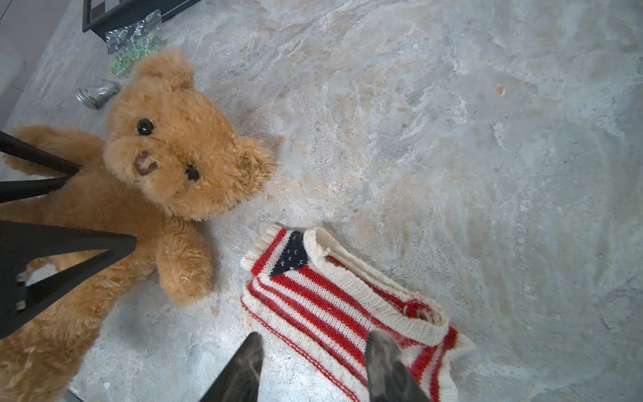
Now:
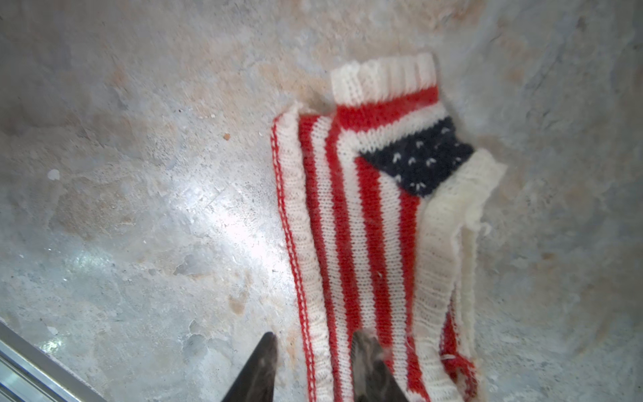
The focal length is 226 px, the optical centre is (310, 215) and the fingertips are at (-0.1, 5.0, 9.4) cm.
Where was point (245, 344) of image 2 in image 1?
[223, 338]
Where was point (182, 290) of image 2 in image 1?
[185, 314]
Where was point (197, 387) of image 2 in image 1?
[197, 393]
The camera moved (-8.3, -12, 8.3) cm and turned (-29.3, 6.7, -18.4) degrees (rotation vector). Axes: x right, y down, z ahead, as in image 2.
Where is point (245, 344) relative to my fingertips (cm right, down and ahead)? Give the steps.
Match in image 1: (223, 338)
Lens distortion: small
Corrected for the turn = (223, 338) rotated by (29.3, -6.7, 18.4) degrees = (186, 182)
Parallax in y = 182 − 344 = -162 px
Pixels from centre = 182 − 215 = -33 px
Depth = (focal length × move down − pixels from centre × move ahead) ÷ parallax = (226 × (-12) − (-33) × 8.3) ÷ (-162) = (-2712 − (-273.9)) ÷ (-162) = -2438.1 ÷ (-162) = 15.0 cm
Right of the camera ≈ -4.3 cm
Down from the camera ≈ 7.9 cm
Offset = (right, down, depth) − fingertips = (-4.3, 7.9, 15.0) − (-0.1, 5.0, 9.4) = (-4.2, 2.9, 5.6) cm
Would closing now pinch that exact spot? no
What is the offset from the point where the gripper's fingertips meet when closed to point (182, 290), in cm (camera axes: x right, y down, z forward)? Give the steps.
Match in image 1: (185, 314)
Lens distortion: small
Corrected for the turn = (185, 314) rotated by (29.3, -6.7, 18.4) degrees = (147, 148)
Parallax in y = 148 − 290 = -142 px
Pixels from centre = 148 − 215 = -67 px
Depth = (focal length × move down − pixels from centre × move ahead) ÷ parallax = (226 × (-12) − (-67) × 8.3) ÷ (-142) = (-2712 − (-556.1)) ÷ (-142) = -2155.9 ÷ (-142) = 15.2 cm
Right of the camera ≈ -8.6 cm
Down from the camera ≈ 4.6 cm
Offset = (right, down, depth) − fingertips = (-8.6, 4.6, 15.2) − (-0.1, 5.0, 9.4) = (-8.5, -0.4, 5.8) cm
Would closing now pinch that exact spot? no
